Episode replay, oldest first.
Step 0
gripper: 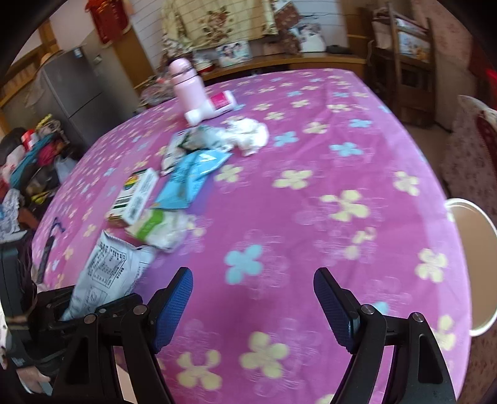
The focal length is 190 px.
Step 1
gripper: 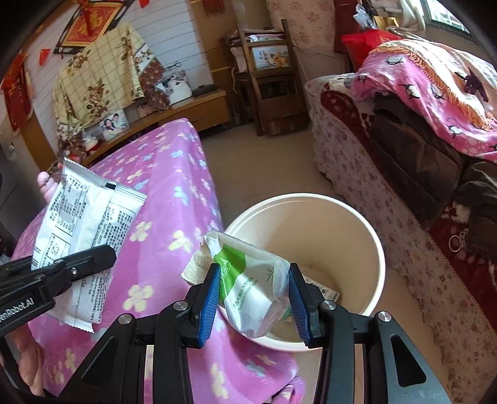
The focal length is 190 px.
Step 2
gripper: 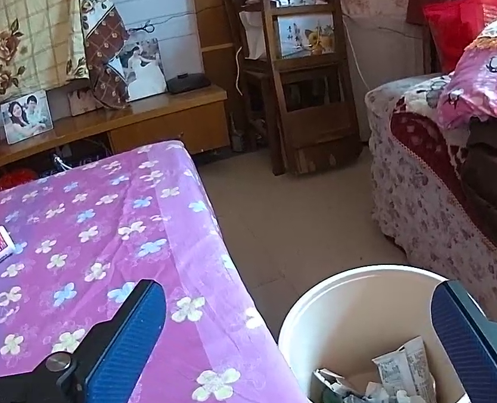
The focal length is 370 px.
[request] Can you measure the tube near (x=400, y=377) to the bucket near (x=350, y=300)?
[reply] 15.8 cm.
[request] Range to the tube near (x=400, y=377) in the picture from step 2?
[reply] 49.3 cm.
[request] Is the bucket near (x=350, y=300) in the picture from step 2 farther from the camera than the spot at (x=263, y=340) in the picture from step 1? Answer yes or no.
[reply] Yes.
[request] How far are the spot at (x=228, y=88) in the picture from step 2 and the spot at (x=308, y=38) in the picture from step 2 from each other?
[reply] 54.6 cm.
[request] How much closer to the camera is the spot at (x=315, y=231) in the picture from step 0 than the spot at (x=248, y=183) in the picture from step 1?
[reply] 83.4 cm.
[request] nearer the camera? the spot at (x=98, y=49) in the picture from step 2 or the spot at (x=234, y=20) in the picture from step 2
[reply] The spot at (x=98, y=49) in the picture from step 2.
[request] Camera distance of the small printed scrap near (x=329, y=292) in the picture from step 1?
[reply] 40.2 cm.
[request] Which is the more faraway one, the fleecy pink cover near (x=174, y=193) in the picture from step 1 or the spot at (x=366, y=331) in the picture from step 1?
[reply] The fleecy pink cover near (x=174, y=193) in the picture from step 1.
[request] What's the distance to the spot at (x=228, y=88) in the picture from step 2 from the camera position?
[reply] 185.9 cm.
